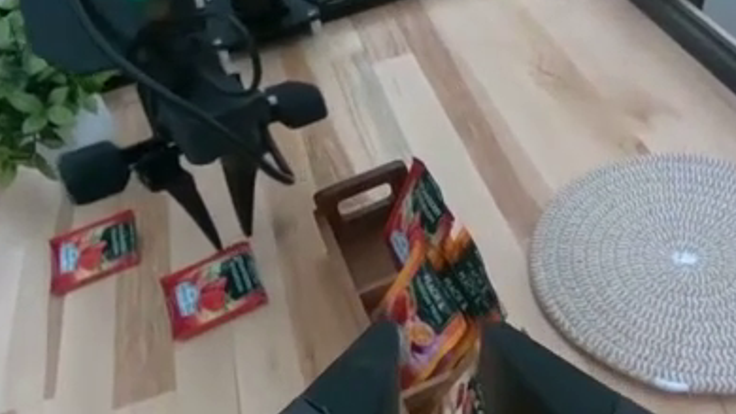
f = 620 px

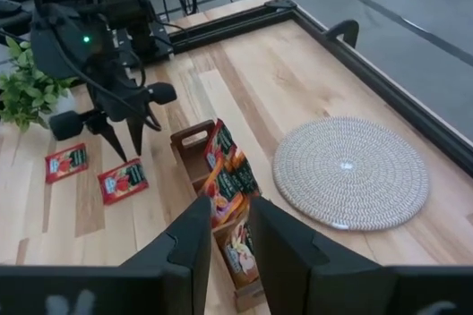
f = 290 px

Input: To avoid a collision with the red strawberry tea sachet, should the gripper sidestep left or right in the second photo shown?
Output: right
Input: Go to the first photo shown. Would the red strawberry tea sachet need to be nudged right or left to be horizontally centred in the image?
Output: right
